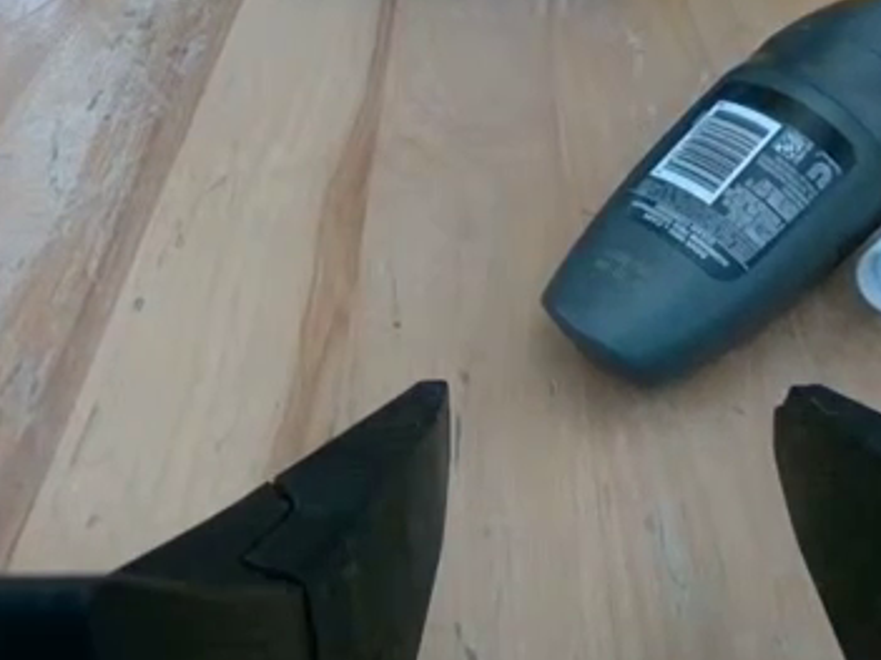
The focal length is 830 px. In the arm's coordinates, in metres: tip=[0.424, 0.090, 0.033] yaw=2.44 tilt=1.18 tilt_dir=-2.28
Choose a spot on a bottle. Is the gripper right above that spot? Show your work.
Bottle: pixel (759, 181)
Going straight down, the gripper lands at: (596, 544)
Offset right in the image ≈ 0.030 m
Offset up in the image ≈ 0.053 m
Image right, in the arm's axes = (cos(yaw), sin(yaw)) = (cos(2.44), sin(2.44)) = (-0.764, 0.645)
Image up, in the arm's axes = (-sin(yaw), cos(yaw)) = (-0.645, -0.764)
Move = offset right × image right + offset up × image up = 0.030 × (-0.764, 0.645) + 0.053 × (-0.645, -0.764) = (-0.057, -0.021) m
Target = tip + move = (0.424, 0.090) + (-0.057, -0.021) = (0.367, 0.069) m
Length of the move = √((-0.057)² + (-0.021)²) = 0.061 m
Lined up (within 0.02 m)? 0.061 ≥ 0.02, so no
